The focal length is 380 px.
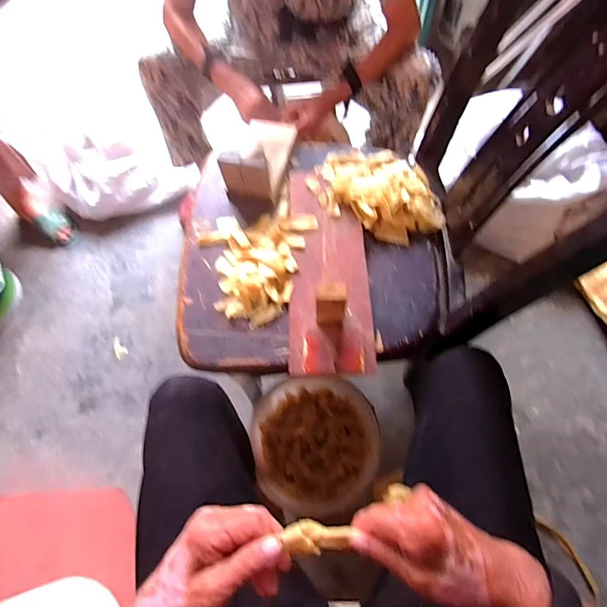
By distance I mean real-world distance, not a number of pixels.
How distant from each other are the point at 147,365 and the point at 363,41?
931 millimetres

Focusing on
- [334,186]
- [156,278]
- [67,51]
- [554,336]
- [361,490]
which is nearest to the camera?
[334,186]

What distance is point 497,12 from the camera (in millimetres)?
434

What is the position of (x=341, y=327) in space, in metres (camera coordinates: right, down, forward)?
(0.055, 0.032, 0.541)

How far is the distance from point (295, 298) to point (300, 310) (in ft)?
0.069

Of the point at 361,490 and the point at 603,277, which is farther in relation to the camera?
the point at 603,277

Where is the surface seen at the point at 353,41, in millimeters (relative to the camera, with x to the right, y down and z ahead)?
(116, -597, 837)

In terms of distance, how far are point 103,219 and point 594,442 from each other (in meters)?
1.374

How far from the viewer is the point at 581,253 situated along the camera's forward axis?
32.2 cm

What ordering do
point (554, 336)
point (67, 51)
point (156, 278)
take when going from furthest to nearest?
1. point (67, 51)
2. point (156, 278)
3. point (554, 336)

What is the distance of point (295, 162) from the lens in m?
0.680

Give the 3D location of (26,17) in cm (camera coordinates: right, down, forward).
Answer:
(-116.7, -121.4, 157.3)

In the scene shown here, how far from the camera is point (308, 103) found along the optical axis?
76.0 cm

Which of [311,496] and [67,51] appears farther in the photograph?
[67,51]

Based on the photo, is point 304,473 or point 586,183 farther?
point 586,183

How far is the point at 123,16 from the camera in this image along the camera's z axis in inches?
69.76

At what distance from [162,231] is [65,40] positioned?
4.003ft

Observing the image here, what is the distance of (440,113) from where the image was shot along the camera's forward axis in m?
0.569

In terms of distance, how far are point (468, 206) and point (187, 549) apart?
0.514 metres

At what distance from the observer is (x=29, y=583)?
0.794m

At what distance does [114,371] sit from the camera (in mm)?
982

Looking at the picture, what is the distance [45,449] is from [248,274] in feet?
2.343

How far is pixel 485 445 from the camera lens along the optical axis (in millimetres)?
450
